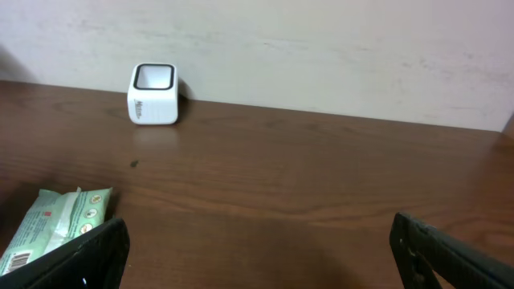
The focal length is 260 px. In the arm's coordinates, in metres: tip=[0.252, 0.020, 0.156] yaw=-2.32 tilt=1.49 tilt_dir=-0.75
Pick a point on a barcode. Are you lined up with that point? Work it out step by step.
Barcode: at (20, 259)
Where the gripper would land if it went straight down: below the image
Error right in the image ≈ -0.201 m
Error up in the image ≈ 0.083 m
Image right, in the arm's axes = (cos(yaw), sin(yaw)) = (cos(-2.32), sin(-2.32)) = (-0.681, -0.732)
Image up, in the arm's axes = (-sin(yaw), cos(yaw)) = (0.732, -0.681)
Move = error right × image right + error up × image up = -0.201 × (-0.681, -0.732) + 0.083 × (0.732, -0.681) = (0.198, 0.091) m
Goal = tip + move = (0.252, 0.020) + (0.198, 0.091) = (0.450, 0.111) m
Distance to move = √(0.198² + 0.091²) = 0.218 m
Lined up (within 0.02 m)? 0.218 ≥ 0.02, so no
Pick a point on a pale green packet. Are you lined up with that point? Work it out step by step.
Pale green packet: at (65, 215)
Where the gripper would land if it went straight down: below the image
Error right in the image ≈ -0.188 m
Error up in the image ≈ 0.127 m
Image right, in the arm's axes = (cos(yaw), sin(yaw)) = (cos(-2.32), sin(-2.32)) = (-0.681, -0.732)
Image up, in the arm's axes = (-sin(yaw), cos(yaw)) = (0.732, -0.681)
Move = error right × image right + error up × image up = -0.188 × (-0.681, -0.732) + 0.127 × (0.732, -0.681) = (0.221, 0.051) m
Goal = tip + move = (0.252, 0.020) + (0.221, 0.051) = (0.473, 0.071) m
Distance to move = √(0.221² + 0.051²) = 0.227 m
Lined up (within 0.02 m)? 0.227 ≥ 0.02, so no
